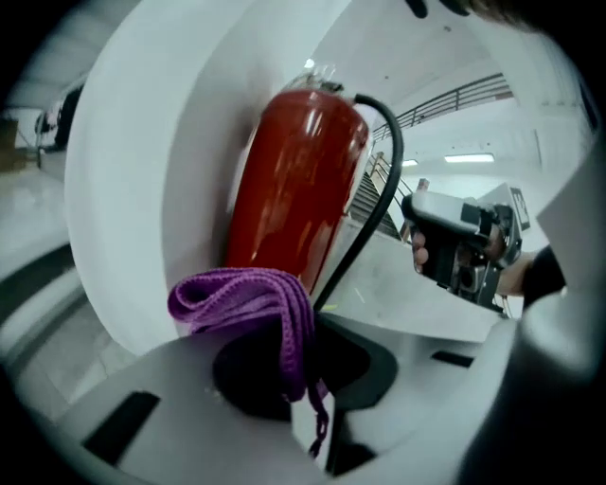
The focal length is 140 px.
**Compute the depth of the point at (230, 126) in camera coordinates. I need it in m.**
Estimated at 0.104 m.

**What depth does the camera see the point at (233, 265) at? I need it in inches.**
Its depth is about 6.0 in.

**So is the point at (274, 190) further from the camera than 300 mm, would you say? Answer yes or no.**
No.

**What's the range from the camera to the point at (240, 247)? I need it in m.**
The point at (240, 247) sits about 0.144 m away.

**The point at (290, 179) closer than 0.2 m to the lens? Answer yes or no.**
Yes.

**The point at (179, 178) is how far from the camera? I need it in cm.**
Estimated at 7.3 cm.

